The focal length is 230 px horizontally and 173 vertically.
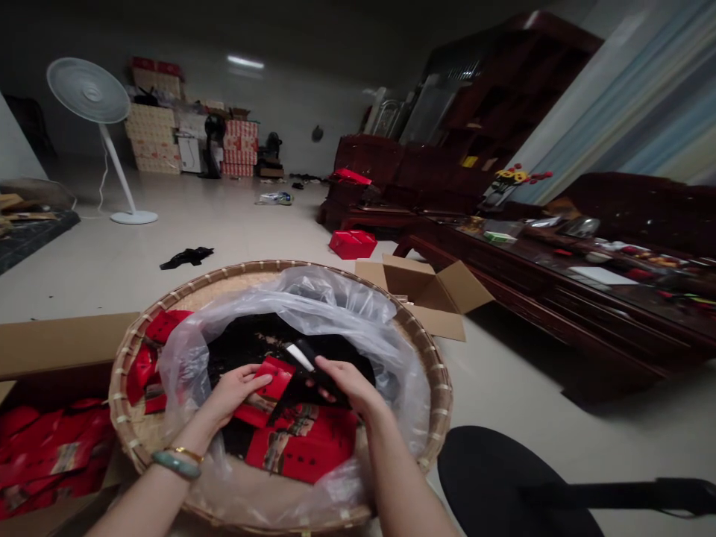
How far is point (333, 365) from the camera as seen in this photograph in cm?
38.6

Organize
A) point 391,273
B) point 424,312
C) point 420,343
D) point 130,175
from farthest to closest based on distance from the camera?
point 130,175 → point 391,273 → point 424,312 → point 420,343

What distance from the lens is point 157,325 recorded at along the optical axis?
408mm

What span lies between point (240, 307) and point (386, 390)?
1.156 ft

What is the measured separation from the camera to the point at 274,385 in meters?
0.38

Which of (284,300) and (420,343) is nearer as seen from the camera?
(284,300)

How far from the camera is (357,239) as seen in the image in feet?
6.24

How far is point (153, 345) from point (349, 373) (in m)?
0.40

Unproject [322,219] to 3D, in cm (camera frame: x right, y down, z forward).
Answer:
(-38.0, -69.7, 246.5)

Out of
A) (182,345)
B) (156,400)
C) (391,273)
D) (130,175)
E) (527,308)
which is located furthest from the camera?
(130,175)

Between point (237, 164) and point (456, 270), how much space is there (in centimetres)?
478.8

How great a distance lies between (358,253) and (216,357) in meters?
1.57

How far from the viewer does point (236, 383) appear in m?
0.34

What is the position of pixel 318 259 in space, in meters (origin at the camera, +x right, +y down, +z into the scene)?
(-0.301, -0.096, 1.766)

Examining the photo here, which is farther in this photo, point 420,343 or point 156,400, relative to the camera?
point 420,343

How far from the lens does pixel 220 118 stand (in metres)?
3.27

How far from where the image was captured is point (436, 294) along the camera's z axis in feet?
4.39

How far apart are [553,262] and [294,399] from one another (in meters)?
2.04

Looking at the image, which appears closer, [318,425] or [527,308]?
[318,425]

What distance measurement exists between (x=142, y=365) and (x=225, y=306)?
0.20 m

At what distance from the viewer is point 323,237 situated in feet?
7.08

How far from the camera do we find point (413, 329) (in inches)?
25.89

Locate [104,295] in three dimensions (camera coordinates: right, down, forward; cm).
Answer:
(-133.9, 19.5, 94.9)
